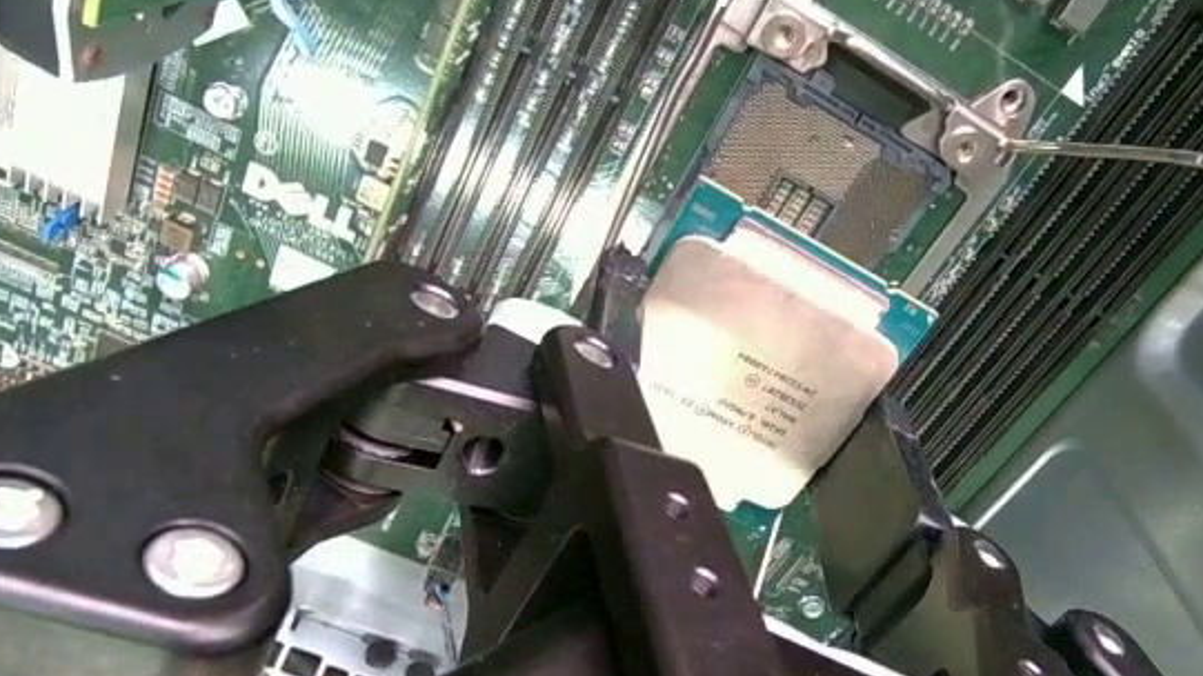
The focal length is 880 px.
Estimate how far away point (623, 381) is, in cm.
10.8
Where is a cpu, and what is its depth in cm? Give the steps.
Pixel: (774, 365)
Edges: (643, 300), (854, 423)
Apparent size = sqrt((854 - 643)^2 + (423 - 300)^2) = 244 px
True size: about 4.2 cm
Depth = focal length * true size / apparent size = 880 * 4.2 / 244 = 15.1 cm
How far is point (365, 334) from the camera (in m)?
0.094
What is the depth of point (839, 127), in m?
0.189
